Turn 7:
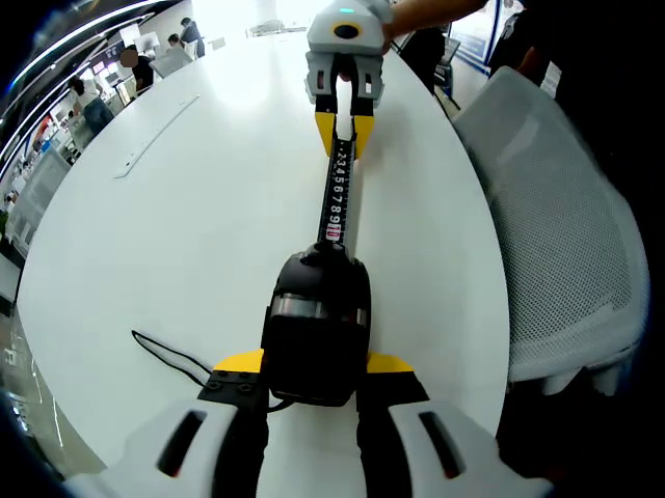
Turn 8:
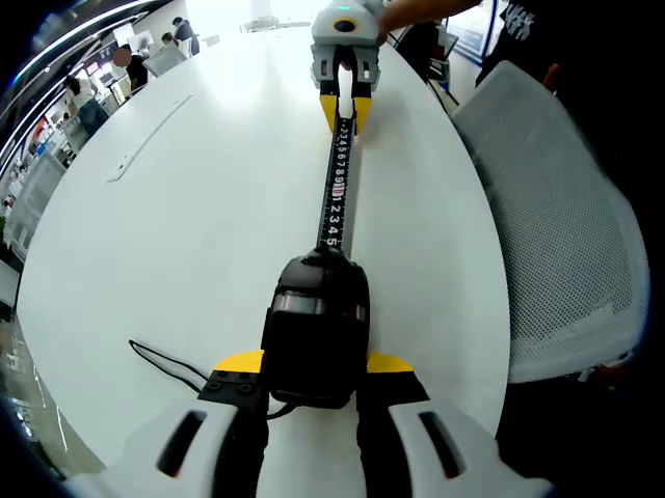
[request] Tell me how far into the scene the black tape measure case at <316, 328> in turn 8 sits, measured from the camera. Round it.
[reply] 0.08 meters
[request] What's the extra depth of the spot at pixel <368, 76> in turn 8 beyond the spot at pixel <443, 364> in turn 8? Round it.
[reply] 0.05 meters
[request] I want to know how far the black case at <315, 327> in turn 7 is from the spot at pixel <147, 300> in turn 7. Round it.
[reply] 0.20 meters
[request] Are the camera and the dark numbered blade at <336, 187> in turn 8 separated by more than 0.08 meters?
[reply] yes
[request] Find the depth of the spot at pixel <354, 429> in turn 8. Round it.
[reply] 0.12 meters
